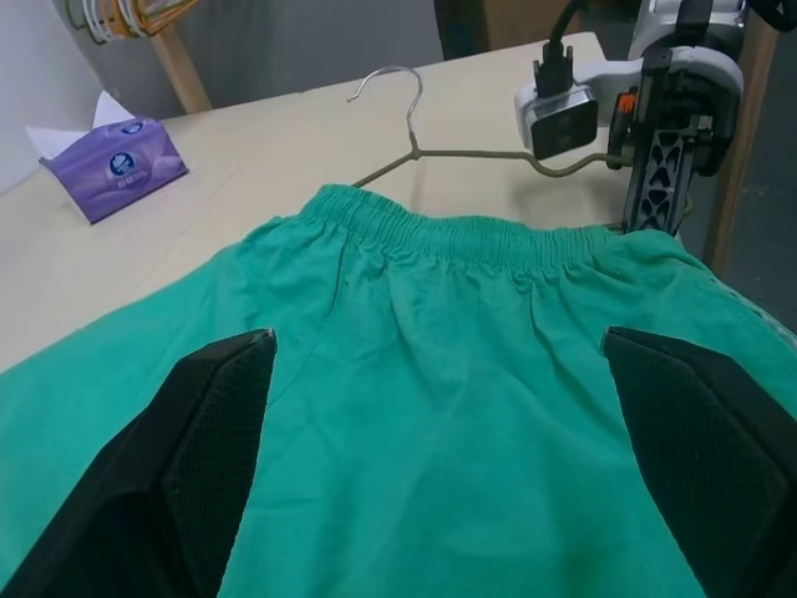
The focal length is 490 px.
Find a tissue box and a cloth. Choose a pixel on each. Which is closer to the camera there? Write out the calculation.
Tissue box: pixel (128, 158), depth ≈ 51.7 cm
Cloth: pixel (446, 455), depth ≈ 18.2 cm
Comparison: 18.2 < 51.7
Answer: cloth
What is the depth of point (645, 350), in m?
0.088
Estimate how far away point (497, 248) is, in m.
0.257
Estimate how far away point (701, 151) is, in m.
0.242
